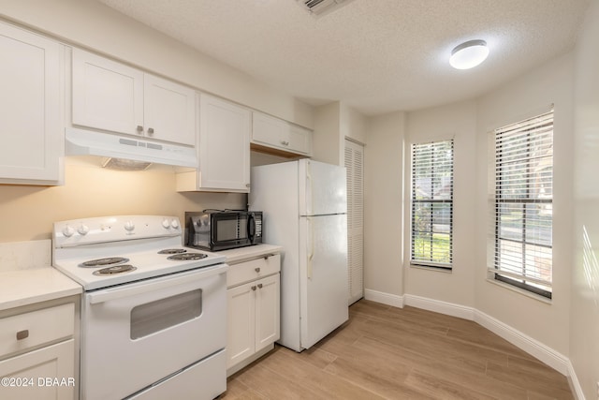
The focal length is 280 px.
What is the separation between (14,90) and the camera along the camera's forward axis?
1443 mm

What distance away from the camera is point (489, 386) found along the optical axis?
2055mm

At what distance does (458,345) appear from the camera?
2.64m

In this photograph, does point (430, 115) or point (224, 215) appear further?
point (430, 115)

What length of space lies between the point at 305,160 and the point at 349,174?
1.24 m

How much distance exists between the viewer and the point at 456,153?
333 cm

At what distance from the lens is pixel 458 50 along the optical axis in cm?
213

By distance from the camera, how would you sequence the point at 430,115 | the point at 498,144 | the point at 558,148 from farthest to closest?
the point at 430,115, the point at 498,144, the point at 558,148

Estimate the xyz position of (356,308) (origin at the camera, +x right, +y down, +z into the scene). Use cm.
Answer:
(73, 139, 356)

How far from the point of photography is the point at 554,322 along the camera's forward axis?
229 cm

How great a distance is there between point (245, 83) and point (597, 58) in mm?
2457

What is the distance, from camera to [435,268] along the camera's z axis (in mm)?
3500

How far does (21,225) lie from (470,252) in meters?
4.03

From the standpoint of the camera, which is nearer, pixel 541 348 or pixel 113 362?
pixel 113 362

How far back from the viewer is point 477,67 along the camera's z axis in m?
2.49

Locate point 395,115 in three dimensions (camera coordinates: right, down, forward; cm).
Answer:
(127, -112, 368)

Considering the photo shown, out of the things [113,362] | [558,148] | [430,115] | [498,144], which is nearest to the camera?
[113,362]

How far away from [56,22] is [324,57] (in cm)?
176

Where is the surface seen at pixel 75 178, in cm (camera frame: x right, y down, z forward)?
(-153, -15, 189)

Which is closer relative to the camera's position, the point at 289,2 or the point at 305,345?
the point at 289,2

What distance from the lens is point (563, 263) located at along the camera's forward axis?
2189 mm

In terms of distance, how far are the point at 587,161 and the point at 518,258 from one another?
127cm

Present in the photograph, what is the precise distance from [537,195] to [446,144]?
3.91 feet
